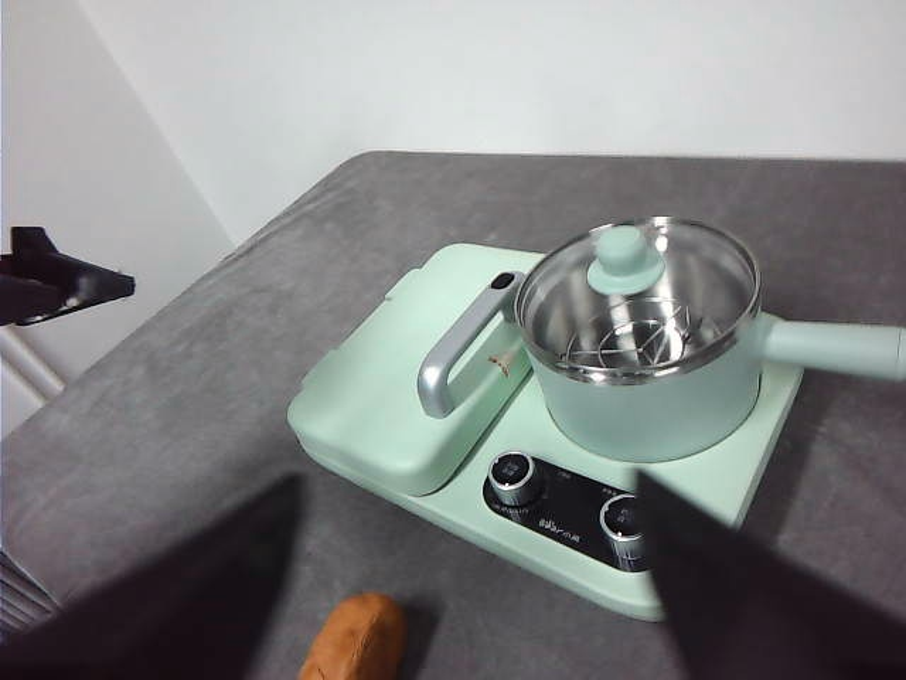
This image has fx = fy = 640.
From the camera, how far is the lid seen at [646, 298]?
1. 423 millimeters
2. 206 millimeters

1. 423 millimeters

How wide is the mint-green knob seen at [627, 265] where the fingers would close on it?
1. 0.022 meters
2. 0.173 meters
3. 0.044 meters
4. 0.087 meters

3. 0.044 meters

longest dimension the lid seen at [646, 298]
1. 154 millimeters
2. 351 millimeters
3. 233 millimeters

1. 154 millimeters

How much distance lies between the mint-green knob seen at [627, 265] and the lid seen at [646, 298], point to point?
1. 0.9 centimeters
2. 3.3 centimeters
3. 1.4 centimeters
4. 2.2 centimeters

2. 3.3 centimeters

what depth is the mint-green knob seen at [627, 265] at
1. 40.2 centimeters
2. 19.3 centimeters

1. 40.2 centimeters

